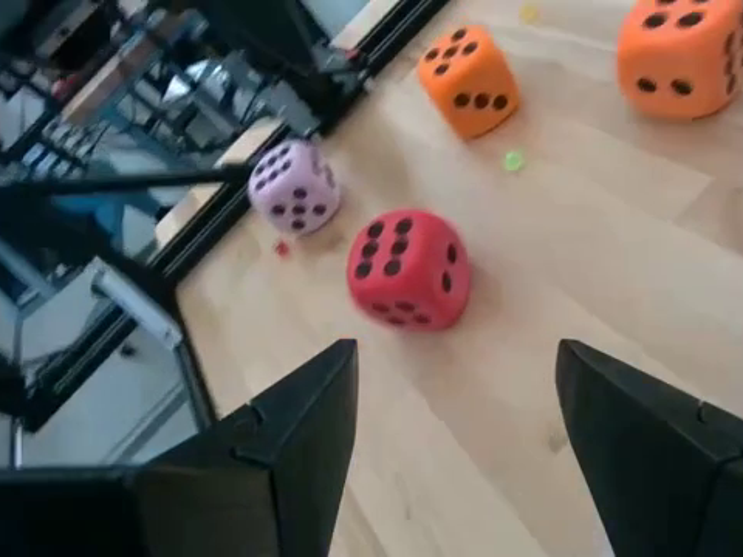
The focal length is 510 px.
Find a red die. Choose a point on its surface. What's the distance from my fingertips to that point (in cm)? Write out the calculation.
Where the fingertips would meet: pixel (466, 362), depth ~ 10.9 cm
Red die: pixel (407, 271), depth ~ 38.6 cm
Forward = object depth - fingertip depth = 38.6 - 10.9 = 27.7 cm
Right of the fingertips ~ -1.8 cm
Down from the fingertips ~ -2.2 cm
Straight-line distance = sqrt(forward**2 + right**2 + down**2) = sqrt(27.7**2 + (-1.8)**2 + (-2.2)**2) = 27.8 cm
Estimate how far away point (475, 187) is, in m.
0.51
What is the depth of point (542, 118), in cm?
50.6
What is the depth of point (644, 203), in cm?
40.0
